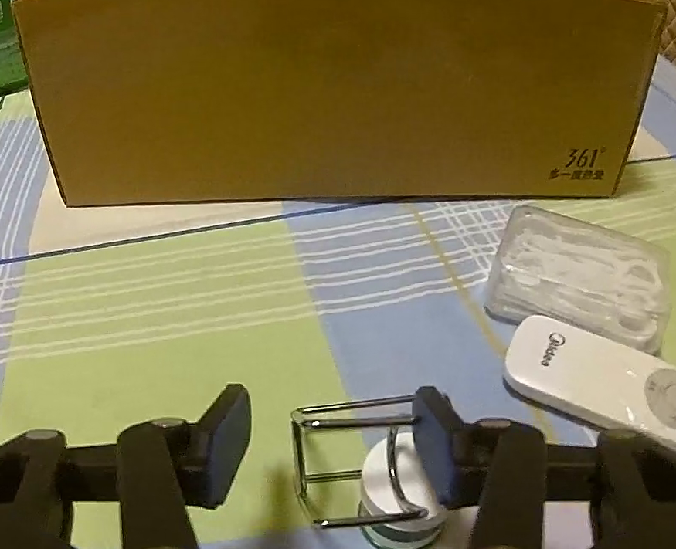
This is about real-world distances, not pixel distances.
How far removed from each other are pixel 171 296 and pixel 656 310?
227mm

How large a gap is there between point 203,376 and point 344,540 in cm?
9.2

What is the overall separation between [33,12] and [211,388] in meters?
0.196

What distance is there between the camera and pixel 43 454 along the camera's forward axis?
85 mm

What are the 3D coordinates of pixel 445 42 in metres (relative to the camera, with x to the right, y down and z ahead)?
(0.051, -0.110, 0.255)

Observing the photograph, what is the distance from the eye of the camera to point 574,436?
0.688 feet

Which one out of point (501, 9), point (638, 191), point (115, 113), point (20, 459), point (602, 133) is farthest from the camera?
point (638, 191)

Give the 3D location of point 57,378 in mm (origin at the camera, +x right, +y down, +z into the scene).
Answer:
(-121, 46, 227)

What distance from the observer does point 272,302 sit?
0.870 feet

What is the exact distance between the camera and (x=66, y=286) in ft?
0.880

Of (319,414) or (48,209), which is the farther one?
(48,209)

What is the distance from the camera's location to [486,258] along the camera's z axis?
0.290 metres

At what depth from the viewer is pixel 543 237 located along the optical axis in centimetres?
25.8

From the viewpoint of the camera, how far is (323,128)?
28.7 centimetres

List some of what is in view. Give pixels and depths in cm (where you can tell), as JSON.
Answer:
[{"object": "open cardboard box", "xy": [341, 74], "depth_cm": 26.5}, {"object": "wire clamp", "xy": [395, 488]}]

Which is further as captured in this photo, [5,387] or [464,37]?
[464,37]

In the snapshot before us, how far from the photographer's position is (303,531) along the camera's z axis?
18.4 centimetres

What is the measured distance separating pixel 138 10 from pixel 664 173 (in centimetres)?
34.9
